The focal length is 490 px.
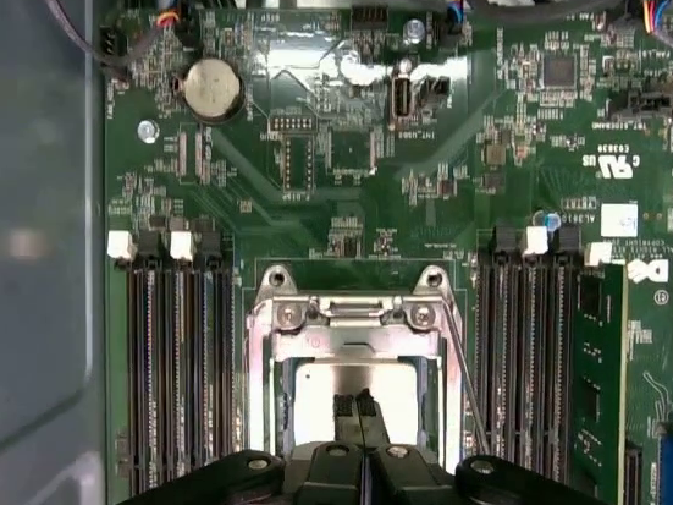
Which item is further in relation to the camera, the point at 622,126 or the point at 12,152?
the point at 622,126

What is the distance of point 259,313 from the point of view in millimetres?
170

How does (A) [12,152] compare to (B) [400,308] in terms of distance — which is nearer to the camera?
(A) [12,152]

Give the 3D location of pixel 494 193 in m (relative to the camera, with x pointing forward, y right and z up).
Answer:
(0.173, 0.056, 0.021)

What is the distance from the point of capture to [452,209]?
0.173m

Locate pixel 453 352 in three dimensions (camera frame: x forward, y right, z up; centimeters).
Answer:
(17.2, 4.1, -3.5)

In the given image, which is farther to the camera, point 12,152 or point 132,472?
point 132,472

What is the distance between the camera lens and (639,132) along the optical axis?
0.566ft

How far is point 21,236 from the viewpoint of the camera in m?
0.130

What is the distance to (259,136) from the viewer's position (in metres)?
0.171

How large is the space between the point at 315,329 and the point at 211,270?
1.59 inches

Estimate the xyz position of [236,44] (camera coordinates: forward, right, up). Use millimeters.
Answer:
(170, -36, 74)

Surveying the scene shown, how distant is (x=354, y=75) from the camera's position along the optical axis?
171mm

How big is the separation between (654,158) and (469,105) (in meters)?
0.069

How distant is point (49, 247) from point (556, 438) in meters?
0.181

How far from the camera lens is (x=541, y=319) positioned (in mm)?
170

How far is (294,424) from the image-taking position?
16.8 centimetres

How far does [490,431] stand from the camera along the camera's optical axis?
174mm

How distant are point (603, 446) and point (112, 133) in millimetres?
194

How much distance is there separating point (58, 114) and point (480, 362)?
0.162 meters

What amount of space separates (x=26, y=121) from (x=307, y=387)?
0.386ft
